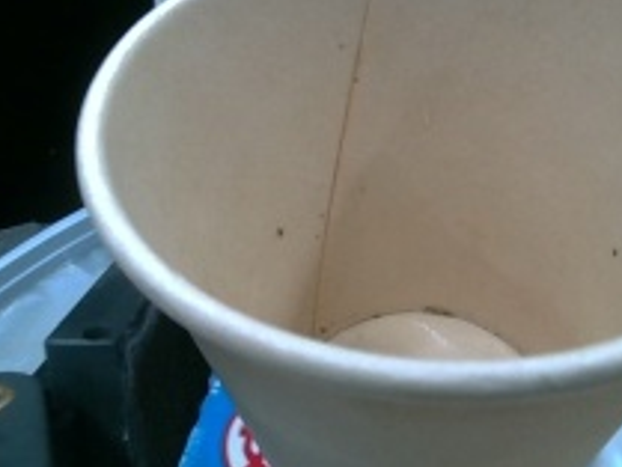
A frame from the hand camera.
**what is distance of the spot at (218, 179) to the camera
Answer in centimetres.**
Approx. 9.3 centimetres.

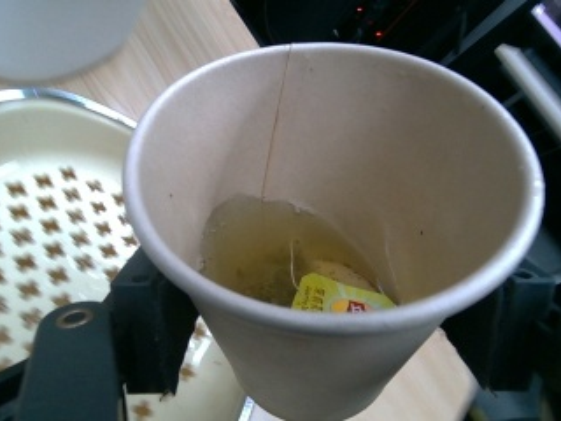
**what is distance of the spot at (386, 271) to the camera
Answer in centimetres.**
Approx. 12.8 centimetres.

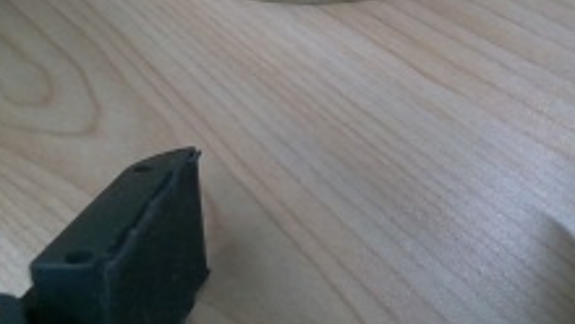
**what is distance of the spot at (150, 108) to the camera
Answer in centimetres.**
Approx. 12.4 centimetres.

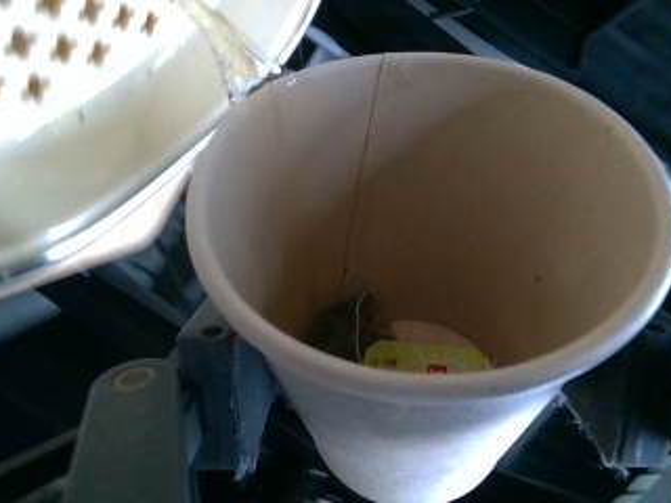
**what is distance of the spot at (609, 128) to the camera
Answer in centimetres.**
Approx. 7.4 centimetres.

